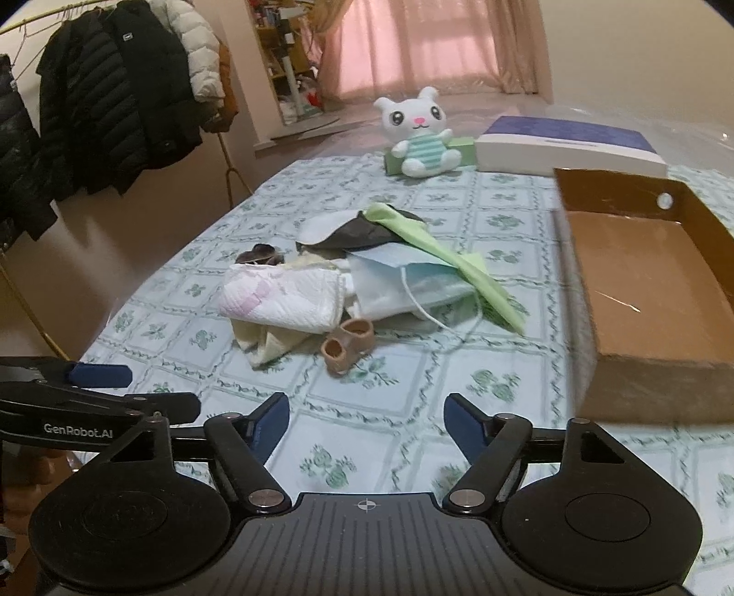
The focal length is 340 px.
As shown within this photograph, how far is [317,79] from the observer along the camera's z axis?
1900mm

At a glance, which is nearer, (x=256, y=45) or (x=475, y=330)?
(x=475, y=330)

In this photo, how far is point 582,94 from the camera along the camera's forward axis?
3.069 feet

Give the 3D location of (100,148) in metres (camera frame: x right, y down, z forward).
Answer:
(-0.806, -0.510, 0.718)

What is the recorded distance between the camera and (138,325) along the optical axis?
41.4cm

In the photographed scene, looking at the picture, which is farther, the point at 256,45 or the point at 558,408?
the point at 256,45

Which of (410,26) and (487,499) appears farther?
(410,26)

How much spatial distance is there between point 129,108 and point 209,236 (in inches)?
23.39

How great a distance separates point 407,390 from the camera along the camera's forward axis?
25.5cm

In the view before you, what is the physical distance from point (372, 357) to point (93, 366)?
23.1 centimetres

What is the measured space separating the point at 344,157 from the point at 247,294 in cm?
63.0

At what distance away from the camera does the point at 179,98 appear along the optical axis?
0.798 m

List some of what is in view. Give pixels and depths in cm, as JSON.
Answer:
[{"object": "green box", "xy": [464, 151], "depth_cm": 59.2}, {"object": "flat blue-and-white box", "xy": [569, 146], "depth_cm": 44.8}, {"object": "plush bunny", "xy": [420, 135], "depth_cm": 54.6}, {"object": "dining table", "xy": [413, 440], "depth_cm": 22.2}]

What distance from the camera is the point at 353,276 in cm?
29.5

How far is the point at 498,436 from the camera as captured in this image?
0.087 meters

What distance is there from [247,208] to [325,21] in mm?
1418

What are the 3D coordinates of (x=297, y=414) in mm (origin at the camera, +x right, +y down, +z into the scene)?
(-54, 77, 259)

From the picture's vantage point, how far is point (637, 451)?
160mm
